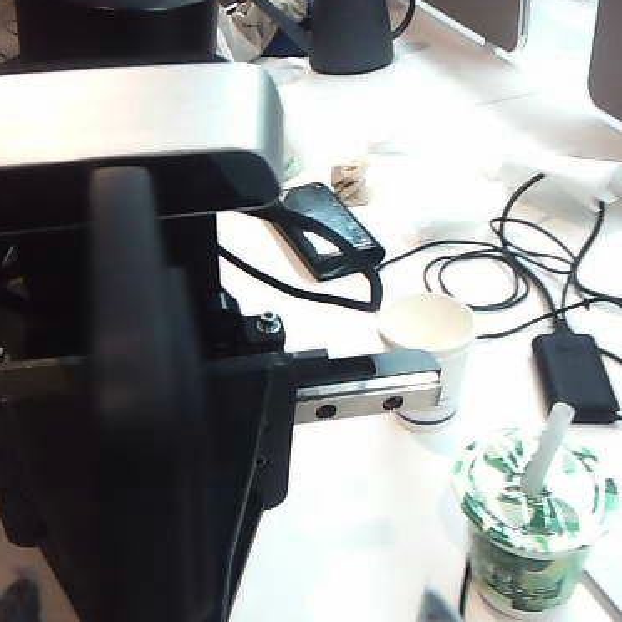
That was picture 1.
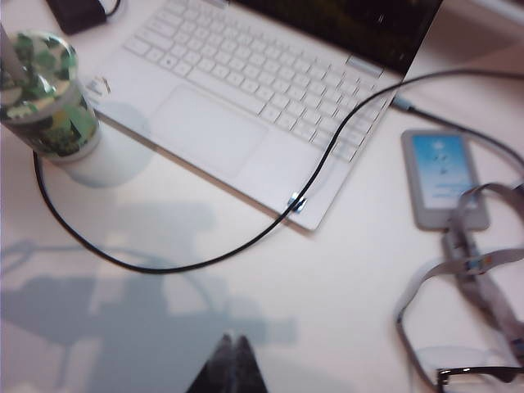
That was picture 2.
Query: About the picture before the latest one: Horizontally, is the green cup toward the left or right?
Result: Right.
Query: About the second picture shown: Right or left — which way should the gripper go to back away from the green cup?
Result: Right.
